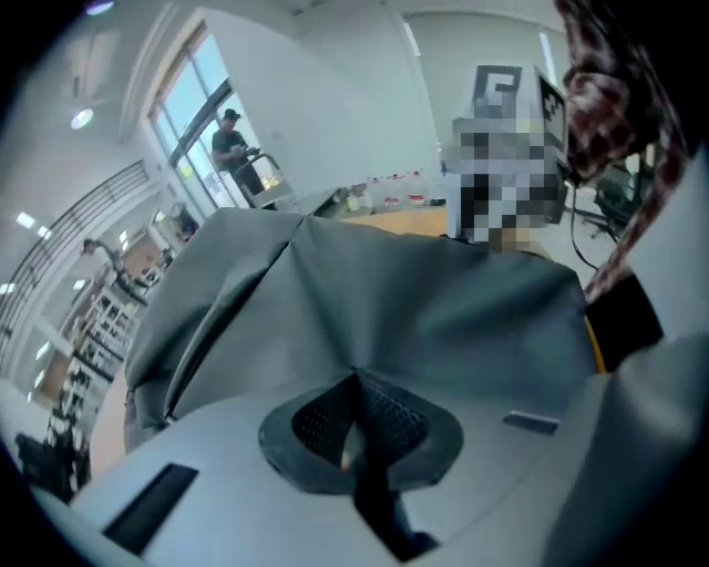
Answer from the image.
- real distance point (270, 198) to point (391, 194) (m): 1.46
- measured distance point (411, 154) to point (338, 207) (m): 1.16
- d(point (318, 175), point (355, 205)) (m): 0.78
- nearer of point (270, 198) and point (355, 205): point (270, 198)
